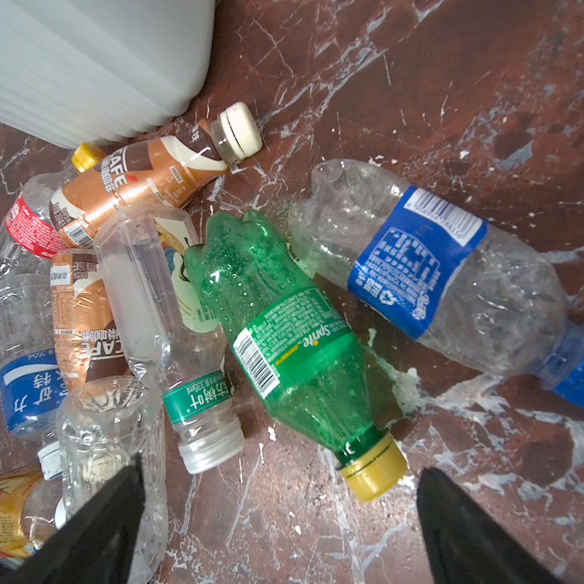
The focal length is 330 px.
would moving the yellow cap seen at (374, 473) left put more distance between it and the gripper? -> no
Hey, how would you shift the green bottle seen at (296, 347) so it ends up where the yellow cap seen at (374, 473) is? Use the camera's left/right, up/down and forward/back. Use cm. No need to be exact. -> right 4 / down 5 / back 1
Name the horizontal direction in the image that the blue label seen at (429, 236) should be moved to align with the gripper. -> left
